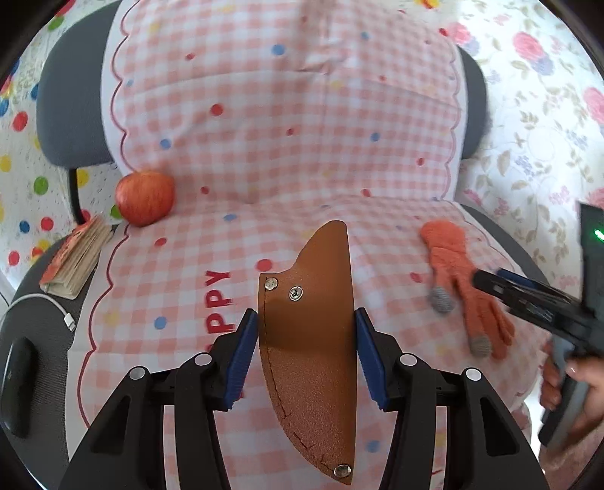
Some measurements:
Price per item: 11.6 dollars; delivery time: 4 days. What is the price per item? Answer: 11.6 dollars
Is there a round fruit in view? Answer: Yes, there is.
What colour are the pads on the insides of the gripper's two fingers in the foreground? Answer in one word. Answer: Blue
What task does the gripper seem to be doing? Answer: It seems to be picking up or placing a brown leather sheath on a checked cloth.
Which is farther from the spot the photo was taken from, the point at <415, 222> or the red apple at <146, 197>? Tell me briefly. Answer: The more distant is the point at <415, 222>.
